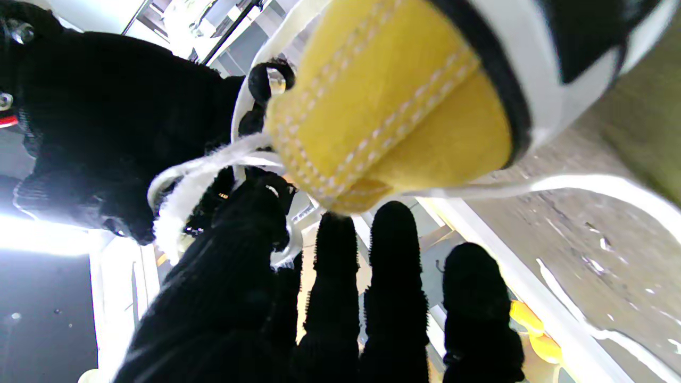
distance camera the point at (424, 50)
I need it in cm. It's about 4.4 cm away.
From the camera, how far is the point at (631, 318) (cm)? About 16.3 cm from the camera.
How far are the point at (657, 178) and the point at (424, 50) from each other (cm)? approx 8.3 cm
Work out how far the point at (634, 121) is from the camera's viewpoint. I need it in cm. Roughly 7.0 cm from the viewpoint.
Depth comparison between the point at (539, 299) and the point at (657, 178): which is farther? That would be the point at (539, 299).
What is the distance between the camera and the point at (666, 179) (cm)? 7.4 cm from the camera.
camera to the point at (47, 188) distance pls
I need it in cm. Roughly 12.2 cm from the viewpoint.
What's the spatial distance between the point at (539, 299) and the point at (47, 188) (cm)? Close to 45.1 cm.
